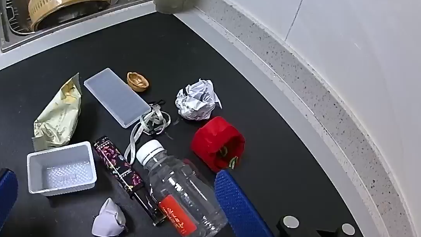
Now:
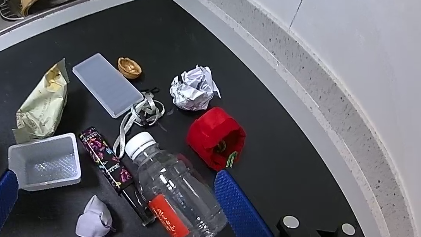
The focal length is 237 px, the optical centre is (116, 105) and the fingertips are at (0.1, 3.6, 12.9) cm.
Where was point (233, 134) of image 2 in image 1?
[234, 140]
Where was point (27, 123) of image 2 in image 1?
[45, 132]
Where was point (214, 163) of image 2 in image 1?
[217, 167]
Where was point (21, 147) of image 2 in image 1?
[38, 155]
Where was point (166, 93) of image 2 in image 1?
[172, 105]
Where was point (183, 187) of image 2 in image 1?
[190, 189]
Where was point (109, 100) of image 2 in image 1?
[119, 111]
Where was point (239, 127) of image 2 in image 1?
[239, 134]
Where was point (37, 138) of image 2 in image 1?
[54, 146]
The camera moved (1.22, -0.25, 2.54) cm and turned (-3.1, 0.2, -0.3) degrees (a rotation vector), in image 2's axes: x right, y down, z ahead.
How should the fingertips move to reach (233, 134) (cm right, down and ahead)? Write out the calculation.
In image 1: (234, 140)
Lens distortion: too large to triangulate
Estimated depth ≈ 22.4 cm
Right of the camera ≈ 12.2 cm
Down from the camera ≈ 2.9 cm
From the fingertips = (right, down, depth) - fingertips = (12.2, 2.9, 22.4) - (0.1, 3.6, 12.9) = (12.1, -0.7, 9.5) cm
Would closing now pinch that exact spot? no
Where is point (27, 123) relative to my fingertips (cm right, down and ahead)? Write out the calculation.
In image 1: (45, 132)
Lens distortion: too large to triangulate
Estimated depth ≈ 25.4 cm
Right of the camera ≈ -10.1 cm
Down from the camera ≈ 1.9 cm
From the fingertips = (right, down, depth) - fingertips = (-10.1, 1.9, 25.4) - (0.1, 3.6, 12.9) = (-10.2, -1.7, 12.5) cm
Would closing now pinch that exact spot? no
